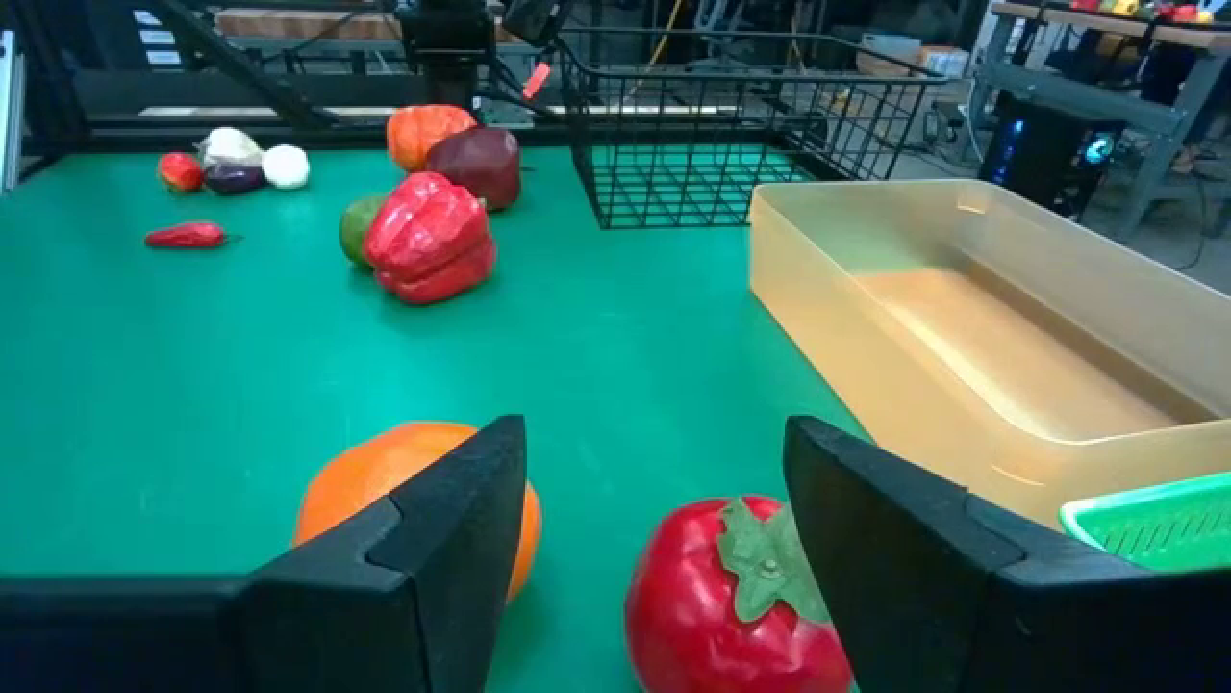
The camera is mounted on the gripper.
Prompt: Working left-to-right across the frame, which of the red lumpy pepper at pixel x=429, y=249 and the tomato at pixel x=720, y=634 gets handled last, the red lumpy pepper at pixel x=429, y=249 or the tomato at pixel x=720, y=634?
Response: the tomato

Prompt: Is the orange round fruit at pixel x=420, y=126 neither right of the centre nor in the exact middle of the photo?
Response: yes

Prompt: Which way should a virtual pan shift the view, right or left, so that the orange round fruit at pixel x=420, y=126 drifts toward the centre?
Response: left

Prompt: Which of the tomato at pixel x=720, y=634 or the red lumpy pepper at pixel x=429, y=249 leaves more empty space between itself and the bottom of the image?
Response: the red lumpy pepper

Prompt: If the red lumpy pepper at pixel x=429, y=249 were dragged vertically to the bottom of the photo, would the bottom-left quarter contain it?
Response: yes

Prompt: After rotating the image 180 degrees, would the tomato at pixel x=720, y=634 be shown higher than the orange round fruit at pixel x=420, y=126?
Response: yes

